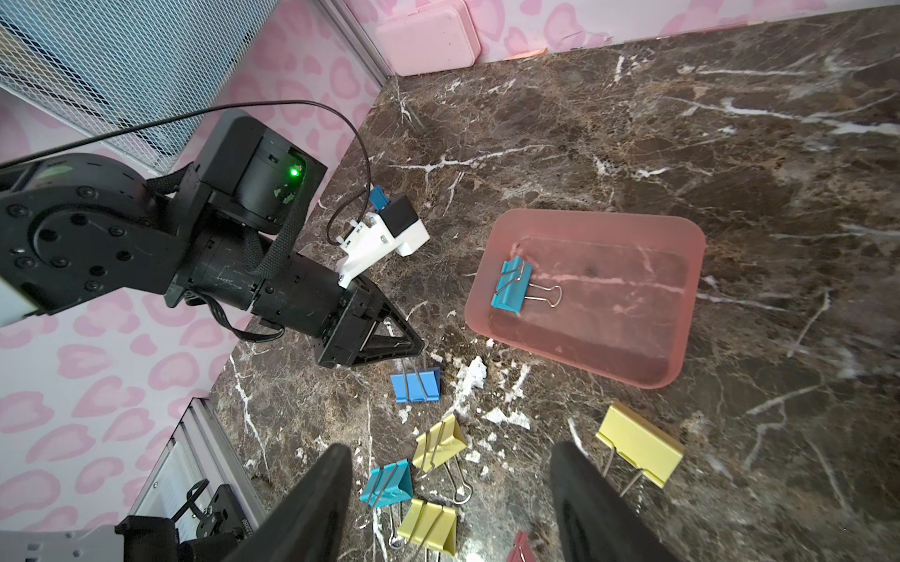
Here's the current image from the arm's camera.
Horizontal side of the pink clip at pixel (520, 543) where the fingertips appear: left
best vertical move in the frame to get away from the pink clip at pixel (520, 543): up
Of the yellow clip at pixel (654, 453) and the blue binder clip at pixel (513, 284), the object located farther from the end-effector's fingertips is the blue binder clip.
